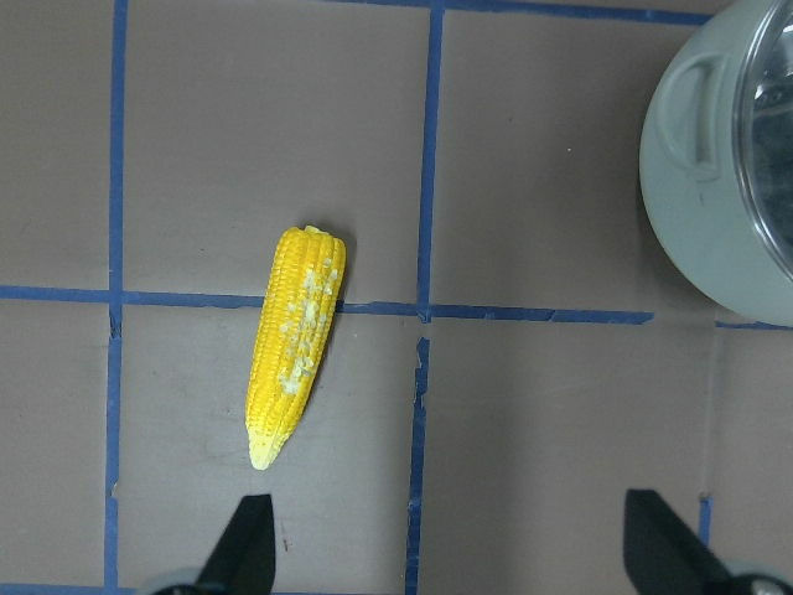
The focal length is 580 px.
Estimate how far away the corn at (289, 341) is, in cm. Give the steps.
Actual size ≈ 19.1 cm
Endpoints: (259, 469), (317, 229)
Apparent size = √((317 − 259)² + (469 − 229)²) = 247 px
Depth = focal length × actual size / apparent size = 580 × 19.1 / 247 = 44.9 cm
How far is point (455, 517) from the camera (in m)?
0.477
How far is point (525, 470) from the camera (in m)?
0.475
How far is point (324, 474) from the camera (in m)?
0.470
